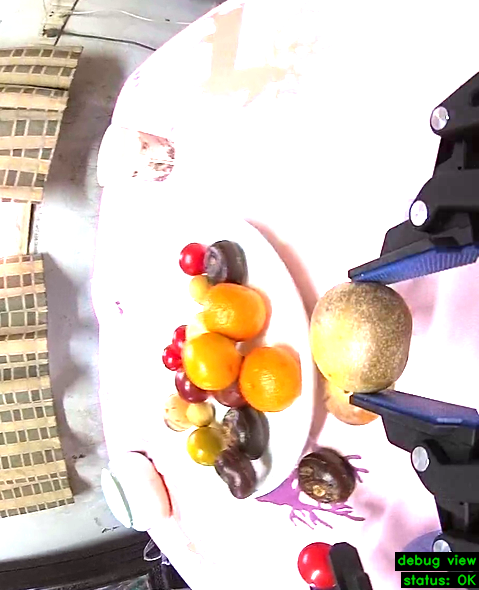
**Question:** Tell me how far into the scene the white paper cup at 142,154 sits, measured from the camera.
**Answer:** 0.318 m

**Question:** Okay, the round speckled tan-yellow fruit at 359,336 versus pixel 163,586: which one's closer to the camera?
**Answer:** the round speckled tan-yellow fruit at 359,336

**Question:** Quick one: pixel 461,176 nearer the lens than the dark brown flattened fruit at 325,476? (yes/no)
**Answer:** yes

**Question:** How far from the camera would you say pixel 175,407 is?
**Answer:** 0.317 m

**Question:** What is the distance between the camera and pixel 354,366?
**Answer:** 0.101 m

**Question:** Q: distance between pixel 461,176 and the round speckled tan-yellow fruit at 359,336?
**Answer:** 0.060 m

